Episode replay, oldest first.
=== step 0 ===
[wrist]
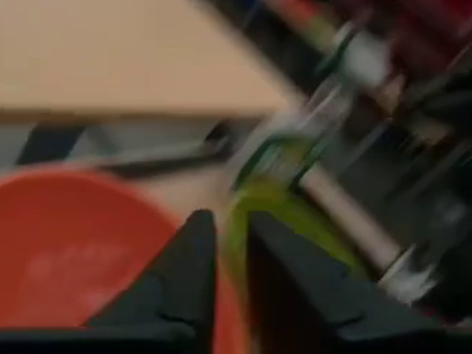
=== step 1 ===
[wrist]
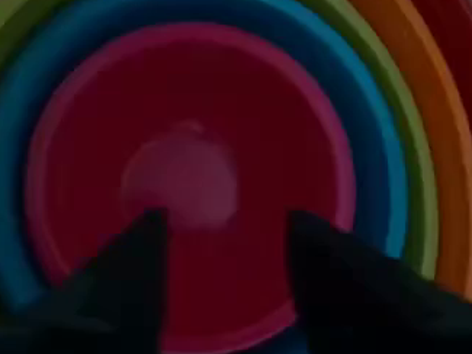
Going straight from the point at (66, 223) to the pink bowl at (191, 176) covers 4.8 cm.
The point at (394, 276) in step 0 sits 74.1 cm from the camera.
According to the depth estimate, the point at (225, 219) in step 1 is 17.0 cm from the camera.
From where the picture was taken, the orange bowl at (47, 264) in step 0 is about 35.2 cm away.
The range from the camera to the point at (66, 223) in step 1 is 13.7 cm.
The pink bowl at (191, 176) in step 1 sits 16.8 cm from the camera.
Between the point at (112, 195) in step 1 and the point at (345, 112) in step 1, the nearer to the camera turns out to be the point at (112, 195) in step 1.
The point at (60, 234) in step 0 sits 36.6 cm from the camera.
